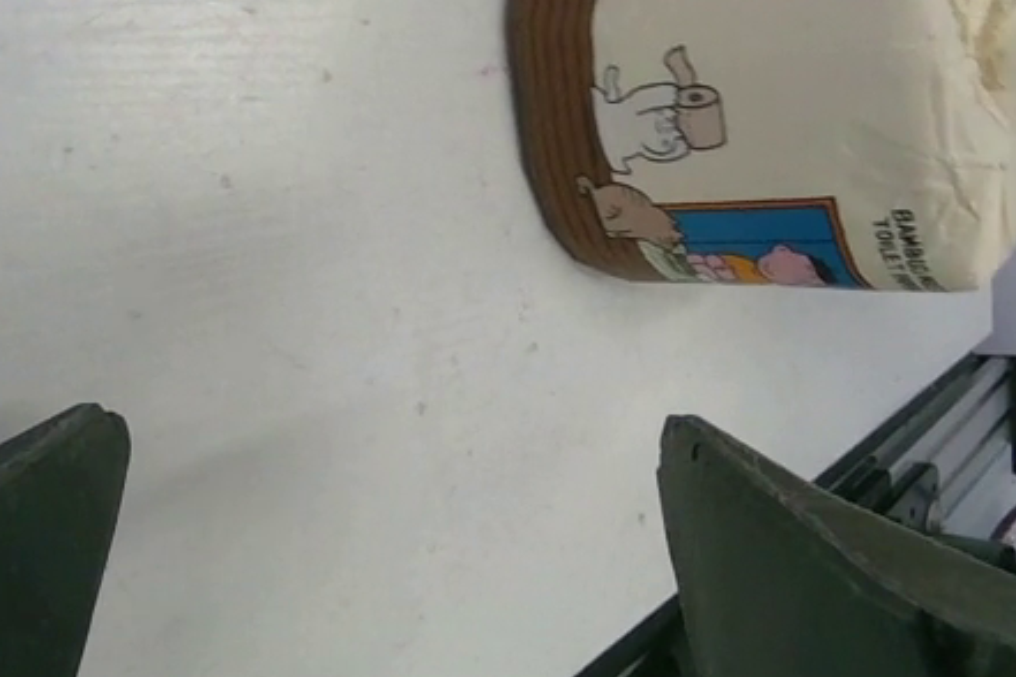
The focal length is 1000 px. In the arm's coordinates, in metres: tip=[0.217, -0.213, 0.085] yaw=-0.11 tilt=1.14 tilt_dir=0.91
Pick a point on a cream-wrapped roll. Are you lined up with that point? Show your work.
Cream-wrapped roll: at (802, 150)
Spot straight below the gripper: (114, 400)
Gap right in the picture: about 0.132 m
Gap up in the picture: about 0.058 m
Picture right, in the arm's axes = (cos(yaw), sin(yaw)) = (cos(-0.11), sin(-0.11)) = (0.994, -0.110)
Picture up, in the arm's axes = (-sin(yaw), cos(yaw)) = (0.110, 0.994)
Move = gap right * picture right + gap up * picture up = 0.132 * (0.994, -0.110) + 0.058 * (0.110, 0.994) = (0.138, 0.043) m
Goal = tip + move = (0.217, -0.213) + (0.138, 0.043) = (0.355, -0.170) m
Distance to move = sqrt(0.138^2 + 0.043^2) = 0.145 m
Lined up (within 0.02 m)? 0.145 >= 0.02, so no
